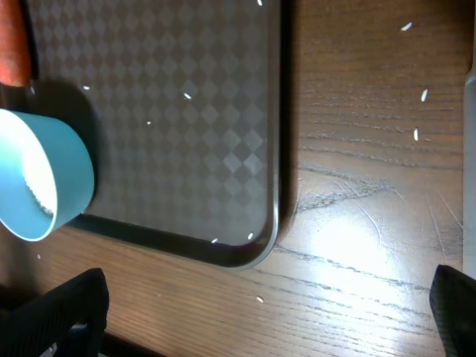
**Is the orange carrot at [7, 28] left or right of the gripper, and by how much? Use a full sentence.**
To be in line with the orange carrot at [7, 28], the fingertips should slide 23.9 cm left.

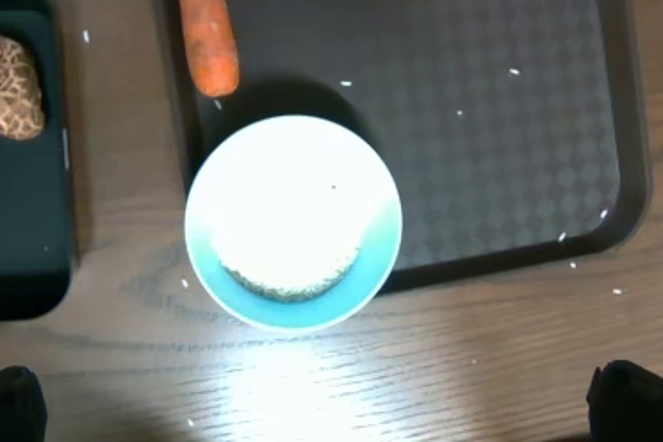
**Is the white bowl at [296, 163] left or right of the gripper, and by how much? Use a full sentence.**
To be in line with the white bowl at [296, 163], the fingertips should slide 1.3 cm left.

